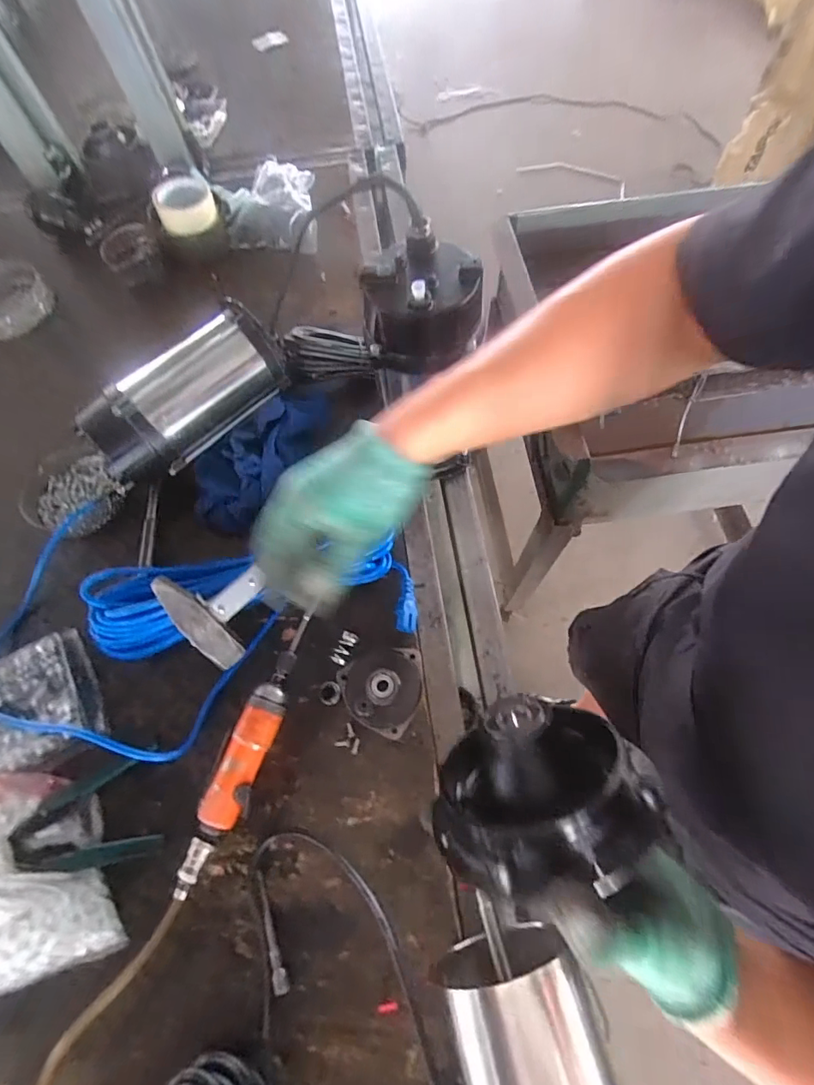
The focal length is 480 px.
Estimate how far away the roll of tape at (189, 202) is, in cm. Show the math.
Endpoints: (153, 206), (217, 206)
Real size ≈ 10.7 cm
Size in pixels = 217 − 153 = 64 px
Depth = focal length × real size ÷ size in pixels = 480 × 10.7 ÷ 64 = 80.2 cm
